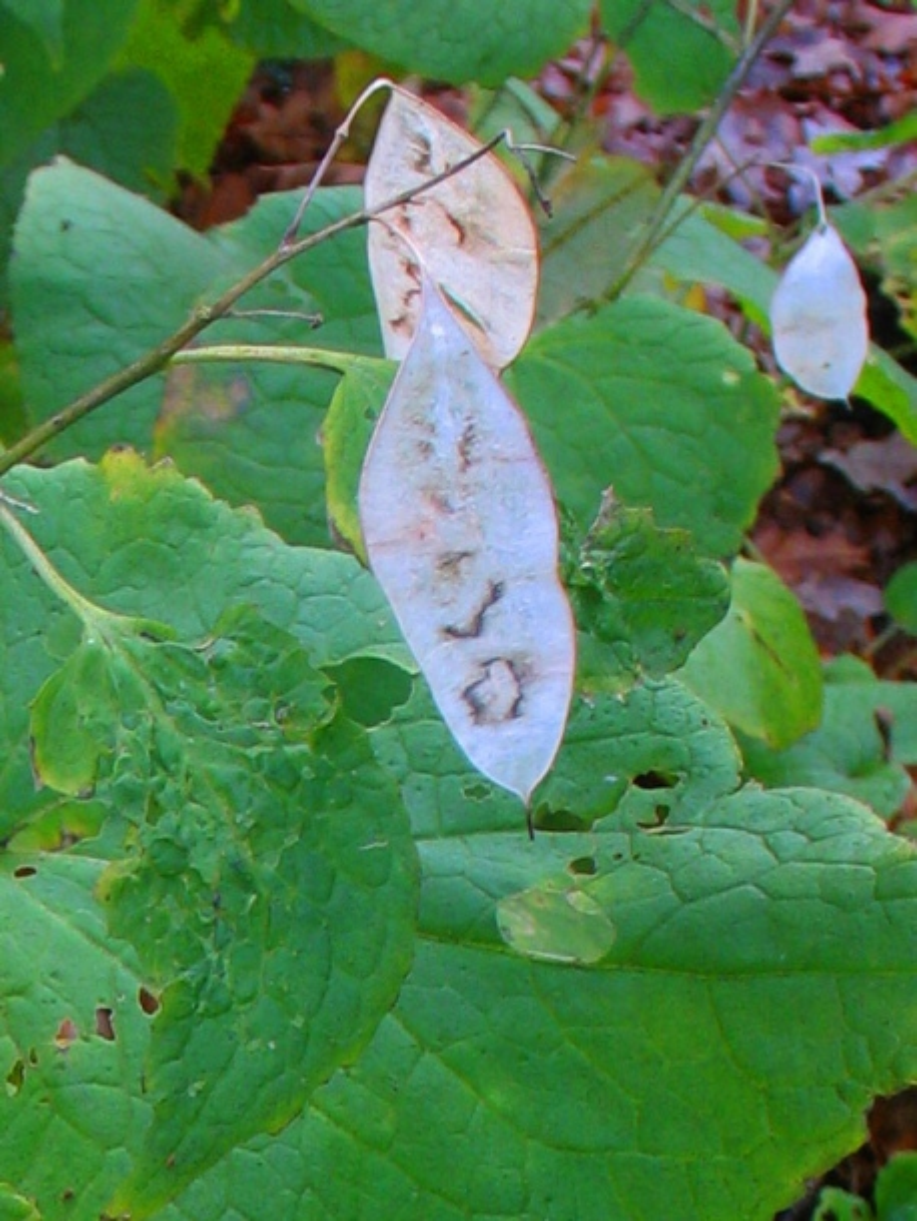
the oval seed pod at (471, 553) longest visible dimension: 62 mm
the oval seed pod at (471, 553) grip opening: 21 mm
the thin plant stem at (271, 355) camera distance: 269 mm
